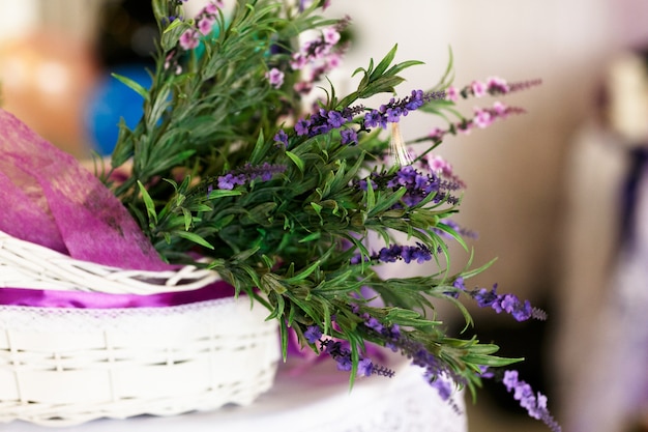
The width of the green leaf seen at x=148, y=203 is 0.6 centimeters.
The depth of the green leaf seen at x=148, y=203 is 69.3 centimeters.
